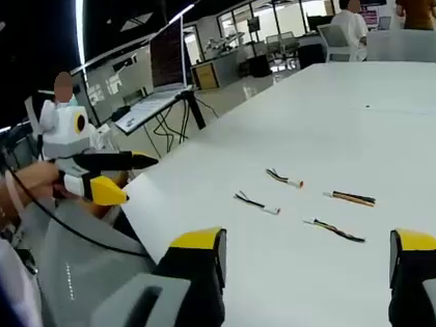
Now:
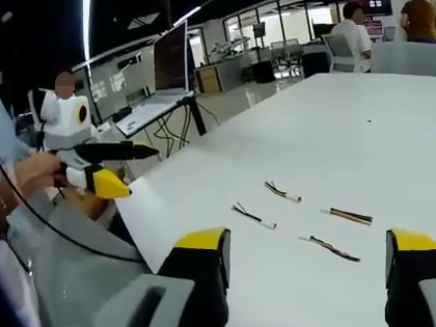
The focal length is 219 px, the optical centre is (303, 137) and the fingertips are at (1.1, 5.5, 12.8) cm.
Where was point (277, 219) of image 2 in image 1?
[280, 204]
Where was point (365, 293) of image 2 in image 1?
[371, 274]
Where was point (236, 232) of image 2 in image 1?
[238, 219]
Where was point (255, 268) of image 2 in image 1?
[259, 254]
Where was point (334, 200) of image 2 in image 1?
[336, 184]
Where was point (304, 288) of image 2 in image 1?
[309, 271]
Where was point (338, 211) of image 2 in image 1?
[340, 194]
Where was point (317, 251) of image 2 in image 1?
[320, 234]
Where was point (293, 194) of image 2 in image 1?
[295, 179]
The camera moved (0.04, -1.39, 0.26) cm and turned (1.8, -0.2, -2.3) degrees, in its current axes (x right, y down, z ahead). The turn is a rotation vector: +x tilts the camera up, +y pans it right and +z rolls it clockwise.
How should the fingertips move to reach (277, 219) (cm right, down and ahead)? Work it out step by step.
Same point in image 1: (280, 204)
Lens distortion: small
Corrected for the turn = (280, 204) rotated by (-1.8, 0.2, 2.3) degrees = (278, 211)
Disparity in y = 211 − 219 = -8 px, too small to triangulate
Depth by eye ≈ 33.7 cm
Right of the camera ≈ -4.2 cm
Down from the camera ≈ 13.4 cm
Offset = (right, down, depth) − fingertips = (-4.2, 13.4, 33.7) − (1.1, 5.5, 12.8) = (-5.3, 7.9, 20.9) cm
Is that point where the fingertips would close? no
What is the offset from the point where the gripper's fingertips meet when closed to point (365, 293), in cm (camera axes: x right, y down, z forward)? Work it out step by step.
Same point in image 1: (371, 274)
Lens distortion: too large to triangulate
Depth by eye ≈ 20.0 cm
Right of the camera ≈ 7.3 cm
Down from the camera ≈ 18.2 cm
Offset = (right, down, depth) − fingertips = (7.3, 18.2, 20.0) − (1.1, 5.5, 12.8) = (6.2, 12.7, 7.2) cm
Is that point where the fingertips would close? no
